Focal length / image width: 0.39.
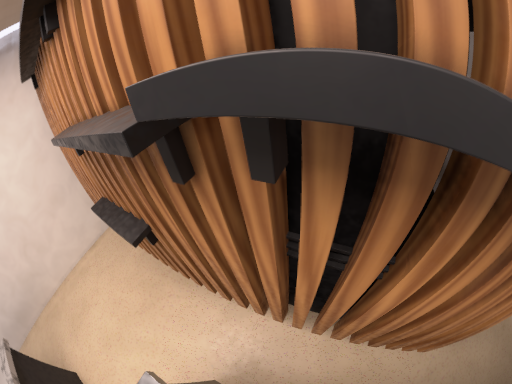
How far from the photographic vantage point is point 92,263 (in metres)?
1.890

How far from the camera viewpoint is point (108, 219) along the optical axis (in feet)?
3.280

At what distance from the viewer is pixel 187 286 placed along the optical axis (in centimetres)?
164.4

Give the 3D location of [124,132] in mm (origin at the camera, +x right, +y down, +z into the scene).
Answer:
(-165, -75, 204)

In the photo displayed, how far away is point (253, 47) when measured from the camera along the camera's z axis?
0.717ft

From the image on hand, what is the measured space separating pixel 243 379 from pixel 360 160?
61.97 inches

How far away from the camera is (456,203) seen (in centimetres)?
19.8

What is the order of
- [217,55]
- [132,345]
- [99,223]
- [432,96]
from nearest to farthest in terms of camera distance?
[432,96], [217,55], [132,345], [99,223]

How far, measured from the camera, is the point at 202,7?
18.0 cm

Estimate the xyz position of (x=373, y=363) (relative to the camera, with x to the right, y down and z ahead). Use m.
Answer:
(0.866, 1.264, 0.889)

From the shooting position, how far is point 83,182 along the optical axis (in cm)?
145.6

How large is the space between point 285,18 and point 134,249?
100.43 inches

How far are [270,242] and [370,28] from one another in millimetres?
503

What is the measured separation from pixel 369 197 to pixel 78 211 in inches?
119.76

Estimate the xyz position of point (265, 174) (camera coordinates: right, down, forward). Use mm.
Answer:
(13, -25, 280)

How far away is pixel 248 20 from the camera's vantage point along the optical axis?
0.191 meters

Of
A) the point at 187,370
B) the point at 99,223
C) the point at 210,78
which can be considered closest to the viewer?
the point at 210,78

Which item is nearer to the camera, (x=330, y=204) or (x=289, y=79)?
(x=289, y=79)

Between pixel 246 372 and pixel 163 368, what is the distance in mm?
690

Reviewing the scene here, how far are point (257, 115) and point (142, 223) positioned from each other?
41.24 inches

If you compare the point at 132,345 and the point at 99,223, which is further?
the point at 99,223

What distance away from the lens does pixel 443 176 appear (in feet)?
0.833

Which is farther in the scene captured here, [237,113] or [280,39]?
[280,39]
